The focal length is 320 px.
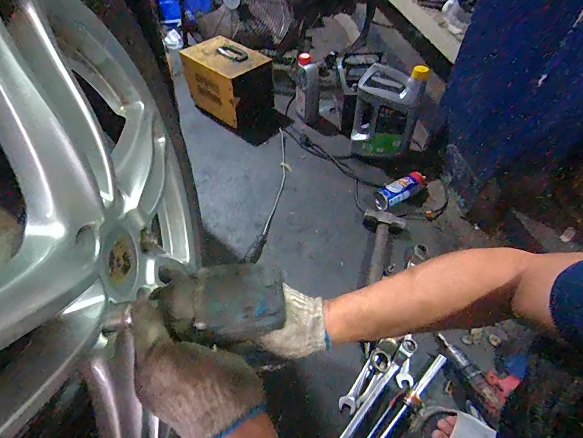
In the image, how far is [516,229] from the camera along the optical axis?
894 mm

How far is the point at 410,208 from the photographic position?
101.4cm

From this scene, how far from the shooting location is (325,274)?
0.887 meters

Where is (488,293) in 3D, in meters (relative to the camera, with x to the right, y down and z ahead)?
(0.211, 0.080, 0.347)

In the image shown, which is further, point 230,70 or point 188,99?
point 188,99

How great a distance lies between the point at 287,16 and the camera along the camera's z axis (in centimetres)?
142.6

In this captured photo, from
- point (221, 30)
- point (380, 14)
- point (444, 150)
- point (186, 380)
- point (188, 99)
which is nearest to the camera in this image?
point (186, 380)

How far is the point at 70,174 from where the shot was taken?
0.263 m

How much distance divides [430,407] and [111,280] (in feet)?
2.103

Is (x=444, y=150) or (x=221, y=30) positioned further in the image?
(x=221, y=30)

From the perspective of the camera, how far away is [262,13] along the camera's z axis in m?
1.431

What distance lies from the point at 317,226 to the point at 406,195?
301 mm

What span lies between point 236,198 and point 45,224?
0.775 metres

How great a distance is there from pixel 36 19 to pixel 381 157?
3.595 feet

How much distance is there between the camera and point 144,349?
259mm

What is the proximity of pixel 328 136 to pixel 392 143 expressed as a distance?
0.880 ft

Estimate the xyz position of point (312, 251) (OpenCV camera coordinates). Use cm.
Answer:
(5.9, 9.2, 92.4)

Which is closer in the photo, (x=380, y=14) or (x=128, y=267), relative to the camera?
(x=128, y=267)

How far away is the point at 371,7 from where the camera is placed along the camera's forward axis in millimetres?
1780

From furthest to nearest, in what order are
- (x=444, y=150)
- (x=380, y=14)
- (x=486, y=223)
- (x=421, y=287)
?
(x=380, y=14)
(x=444, y=150)
(x=486, y=223)
(x=421, y=287)

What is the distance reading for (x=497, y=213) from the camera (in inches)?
35.36

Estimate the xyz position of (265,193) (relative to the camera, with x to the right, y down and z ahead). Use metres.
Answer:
(-0.084, -0.082, 1.052)

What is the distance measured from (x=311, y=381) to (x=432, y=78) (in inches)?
35.41
